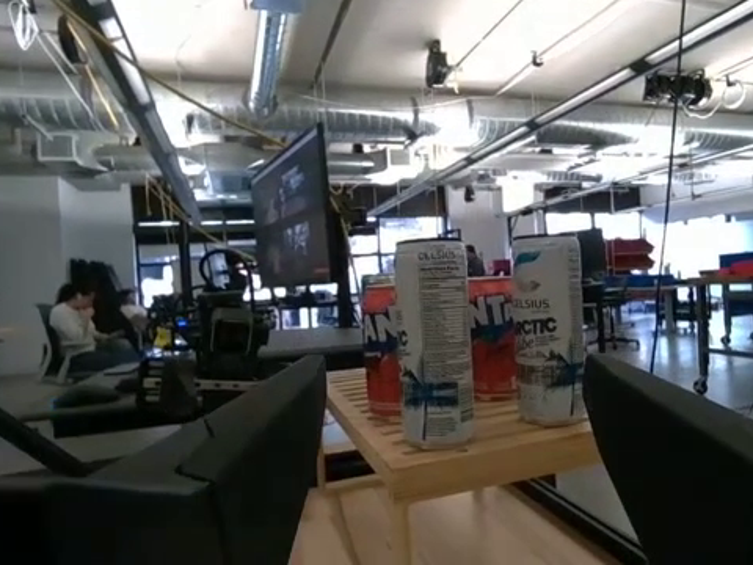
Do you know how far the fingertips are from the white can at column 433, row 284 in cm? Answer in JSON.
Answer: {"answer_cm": 26}
